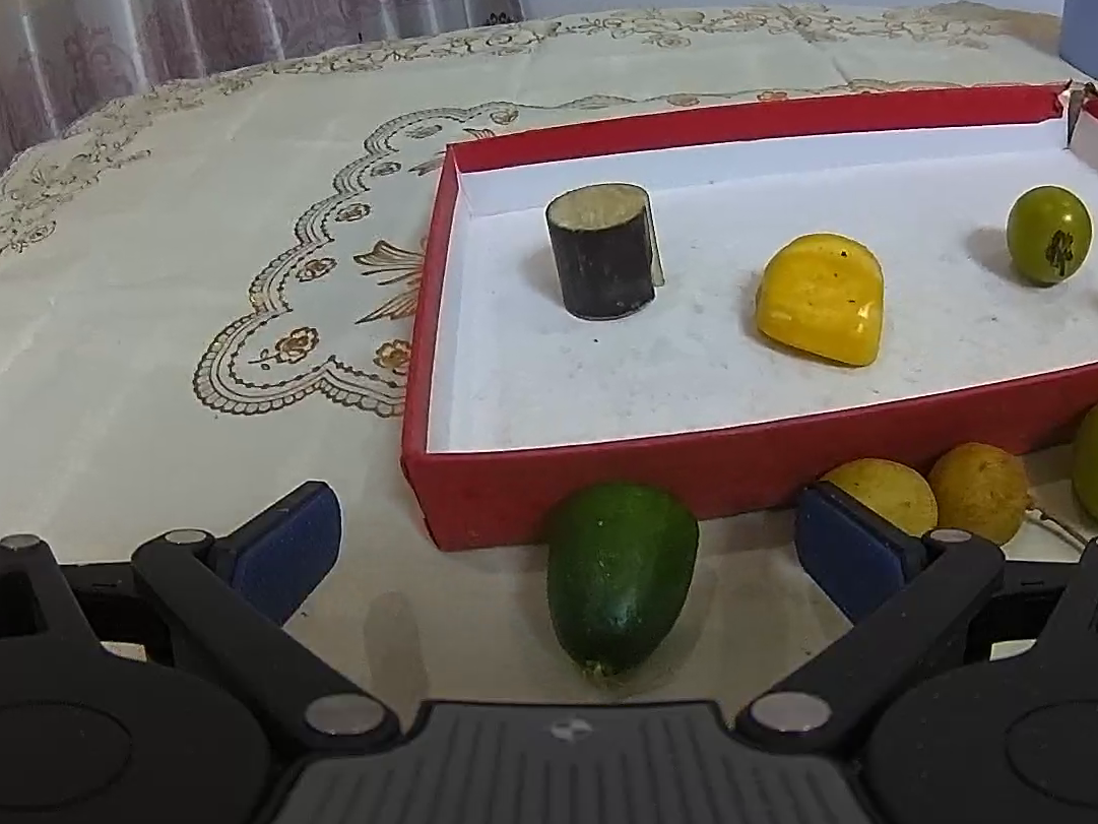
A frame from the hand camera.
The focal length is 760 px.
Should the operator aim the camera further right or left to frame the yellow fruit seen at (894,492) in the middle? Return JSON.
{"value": "right"}

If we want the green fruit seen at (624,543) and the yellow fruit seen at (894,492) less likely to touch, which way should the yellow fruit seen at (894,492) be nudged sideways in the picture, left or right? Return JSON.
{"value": "right"}

